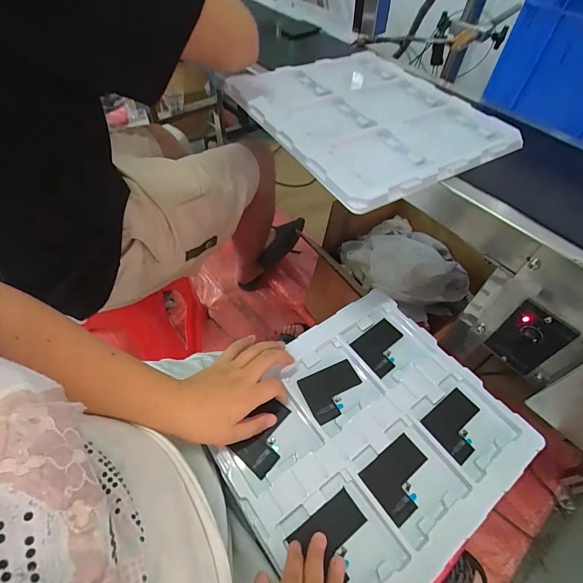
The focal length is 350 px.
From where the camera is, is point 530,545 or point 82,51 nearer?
point 82,51

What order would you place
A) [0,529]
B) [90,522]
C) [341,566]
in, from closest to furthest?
[0,529]
[90,522]
[341,566]

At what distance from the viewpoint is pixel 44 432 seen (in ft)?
0.567

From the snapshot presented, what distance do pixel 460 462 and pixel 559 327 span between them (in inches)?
7.20

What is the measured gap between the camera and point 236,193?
2.210ft

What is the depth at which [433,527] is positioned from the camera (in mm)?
354

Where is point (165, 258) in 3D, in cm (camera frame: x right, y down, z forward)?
(-21.6, -5.7, 60.2)

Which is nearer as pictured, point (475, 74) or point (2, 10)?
point (2, 10)

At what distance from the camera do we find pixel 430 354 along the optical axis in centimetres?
47.5

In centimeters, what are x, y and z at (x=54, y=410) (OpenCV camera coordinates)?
(-12.2, 6.1, 18.0)

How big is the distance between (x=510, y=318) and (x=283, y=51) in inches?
26.76

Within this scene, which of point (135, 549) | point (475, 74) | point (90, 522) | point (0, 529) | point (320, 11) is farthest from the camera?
point (475, 74)

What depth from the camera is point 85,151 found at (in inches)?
19.08

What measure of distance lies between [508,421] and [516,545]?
62.5 cm

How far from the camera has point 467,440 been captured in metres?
0.413

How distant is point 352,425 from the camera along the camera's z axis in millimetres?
410

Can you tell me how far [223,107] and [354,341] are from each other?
148.5 cm

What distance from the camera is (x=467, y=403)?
17.32 inches

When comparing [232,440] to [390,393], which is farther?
[390,393]

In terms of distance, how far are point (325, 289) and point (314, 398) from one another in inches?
26.64

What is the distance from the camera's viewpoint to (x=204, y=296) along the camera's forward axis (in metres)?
1.235

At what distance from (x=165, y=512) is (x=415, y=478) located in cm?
26.3

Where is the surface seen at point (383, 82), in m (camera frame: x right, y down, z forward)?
(0.141, -0.320, 0.535)
